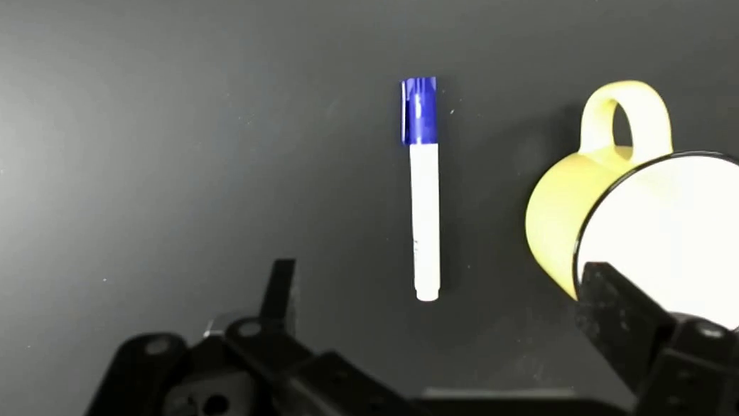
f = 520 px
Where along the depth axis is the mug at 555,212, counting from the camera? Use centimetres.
28.1 centimetres, roughly.
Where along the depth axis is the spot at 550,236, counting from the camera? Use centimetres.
28.4 centimetres, roughly.
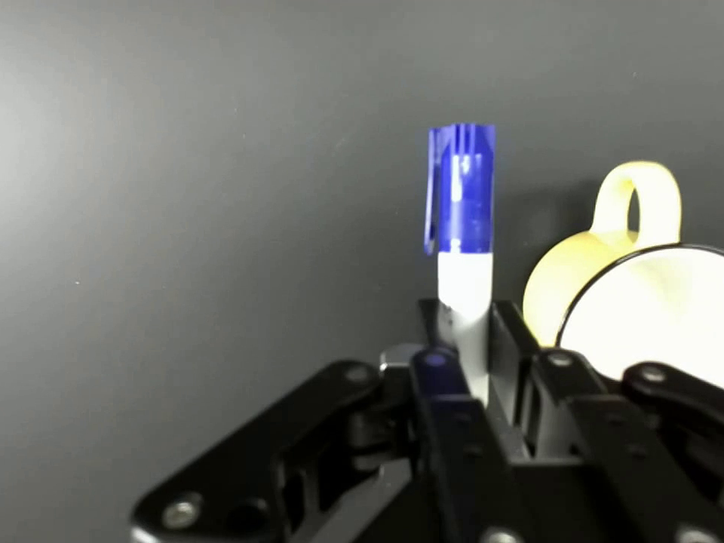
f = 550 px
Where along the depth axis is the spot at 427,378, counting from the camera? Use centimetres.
12.0 centimetres, roughly.
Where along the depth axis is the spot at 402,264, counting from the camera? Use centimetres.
32.2 centimetres, roughly.
